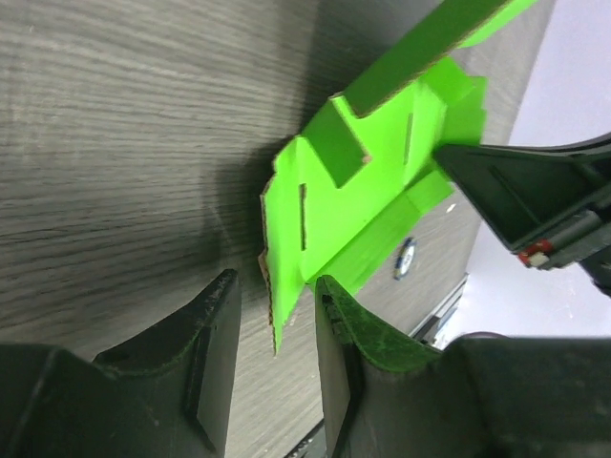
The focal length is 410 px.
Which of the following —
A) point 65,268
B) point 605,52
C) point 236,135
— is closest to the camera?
point 65,268

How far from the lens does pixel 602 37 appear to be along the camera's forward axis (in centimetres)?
61.3

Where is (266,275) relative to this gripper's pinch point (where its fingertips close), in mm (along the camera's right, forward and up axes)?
(-4, 13, 1)

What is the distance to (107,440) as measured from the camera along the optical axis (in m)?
0.044

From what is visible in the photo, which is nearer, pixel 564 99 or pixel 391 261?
pixel 391 261

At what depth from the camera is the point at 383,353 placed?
74 millimetres

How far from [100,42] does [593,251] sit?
0.883ft

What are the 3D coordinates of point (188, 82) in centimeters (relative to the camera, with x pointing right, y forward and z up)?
(-3.3, 11.5, 4.1)

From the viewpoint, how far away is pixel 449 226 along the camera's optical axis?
49.3 centimetres

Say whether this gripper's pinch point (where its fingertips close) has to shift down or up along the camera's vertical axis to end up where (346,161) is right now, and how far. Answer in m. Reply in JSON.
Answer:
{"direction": "up", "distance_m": 0.044}

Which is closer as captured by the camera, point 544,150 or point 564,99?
point 544,150

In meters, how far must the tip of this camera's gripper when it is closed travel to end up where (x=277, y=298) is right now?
0.029

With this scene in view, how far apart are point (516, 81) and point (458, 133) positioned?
37.1 cm

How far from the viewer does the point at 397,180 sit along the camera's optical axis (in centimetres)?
27.4

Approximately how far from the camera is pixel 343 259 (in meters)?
0.234

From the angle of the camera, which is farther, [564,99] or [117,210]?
[564,99]

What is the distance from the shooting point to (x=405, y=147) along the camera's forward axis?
262mm

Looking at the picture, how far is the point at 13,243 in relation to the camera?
8.8cm

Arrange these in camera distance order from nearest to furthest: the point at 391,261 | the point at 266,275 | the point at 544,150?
1. the point at 266,275
2. the point at 544,150
3. the point at 391,261

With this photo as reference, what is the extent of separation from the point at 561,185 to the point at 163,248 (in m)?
0.238

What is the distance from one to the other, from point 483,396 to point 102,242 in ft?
0.333

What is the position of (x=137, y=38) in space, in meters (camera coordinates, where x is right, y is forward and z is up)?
(-0.041, 0.098, 0.046)

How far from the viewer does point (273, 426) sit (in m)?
0.241

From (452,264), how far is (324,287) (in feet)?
1.735

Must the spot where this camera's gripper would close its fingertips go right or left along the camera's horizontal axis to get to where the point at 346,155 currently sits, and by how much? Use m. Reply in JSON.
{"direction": "right", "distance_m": 0.026}

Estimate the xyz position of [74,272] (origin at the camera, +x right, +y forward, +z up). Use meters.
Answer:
(-0.060, 0.103, -0.011)

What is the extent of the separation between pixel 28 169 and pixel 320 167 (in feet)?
0.400
